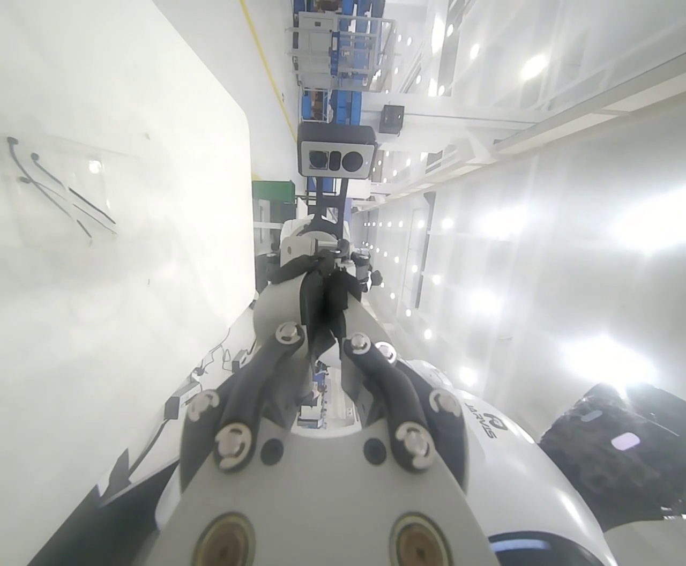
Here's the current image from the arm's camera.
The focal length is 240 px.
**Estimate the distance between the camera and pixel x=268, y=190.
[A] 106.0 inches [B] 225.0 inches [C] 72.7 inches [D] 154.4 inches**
[A]

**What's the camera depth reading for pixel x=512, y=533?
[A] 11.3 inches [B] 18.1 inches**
[A]

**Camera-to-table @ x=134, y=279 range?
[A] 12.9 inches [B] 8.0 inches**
[A]

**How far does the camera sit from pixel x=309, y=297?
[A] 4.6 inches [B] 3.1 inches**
[A]

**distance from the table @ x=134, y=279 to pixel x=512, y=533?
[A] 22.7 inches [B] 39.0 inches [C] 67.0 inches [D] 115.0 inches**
[A]

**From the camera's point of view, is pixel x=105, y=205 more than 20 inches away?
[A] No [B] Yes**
[A]

